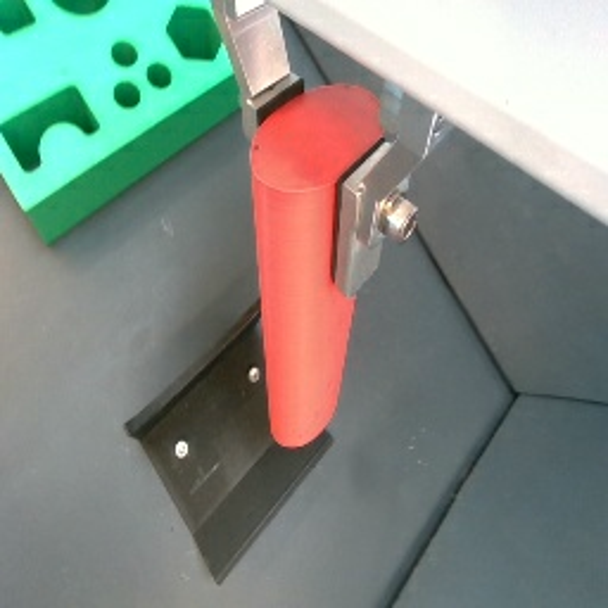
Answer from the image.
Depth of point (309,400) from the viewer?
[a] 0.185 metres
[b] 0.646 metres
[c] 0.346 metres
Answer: [a] 0.185 metres
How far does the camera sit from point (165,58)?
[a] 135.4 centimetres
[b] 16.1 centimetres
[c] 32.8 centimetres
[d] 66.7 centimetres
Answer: [c] 32.8 centimetres
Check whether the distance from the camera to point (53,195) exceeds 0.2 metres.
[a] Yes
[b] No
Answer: [a] Yes
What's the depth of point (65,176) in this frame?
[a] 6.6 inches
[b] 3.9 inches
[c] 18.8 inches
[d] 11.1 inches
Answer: [d] 11.1 inches
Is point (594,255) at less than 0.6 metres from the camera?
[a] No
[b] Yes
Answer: [b] Yes
